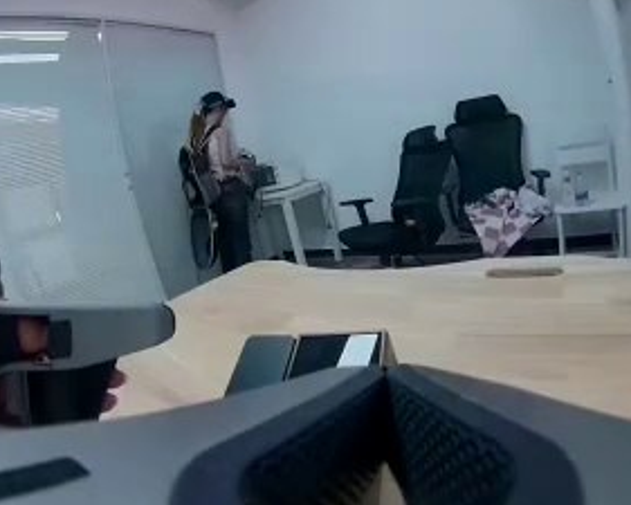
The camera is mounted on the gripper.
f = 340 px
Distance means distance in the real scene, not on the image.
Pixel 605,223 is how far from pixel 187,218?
337 cm.
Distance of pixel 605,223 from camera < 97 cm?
No.
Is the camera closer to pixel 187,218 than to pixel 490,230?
No.
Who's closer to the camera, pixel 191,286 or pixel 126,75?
Pixel 126,75.
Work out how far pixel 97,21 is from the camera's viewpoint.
228 cm.
